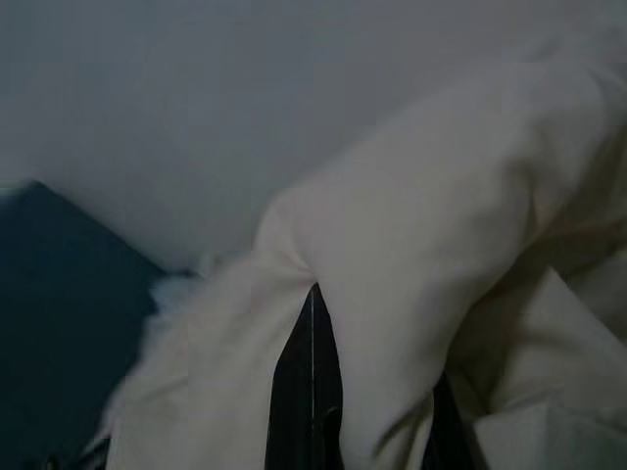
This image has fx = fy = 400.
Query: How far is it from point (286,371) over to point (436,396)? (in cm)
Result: 2.6 cm
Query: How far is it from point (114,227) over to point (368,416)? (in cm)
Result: 111.9 cm
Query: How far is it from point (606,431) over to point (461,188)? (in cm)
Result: 5.2 cm
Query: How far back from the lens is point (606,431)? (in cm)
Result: 7.4 cm
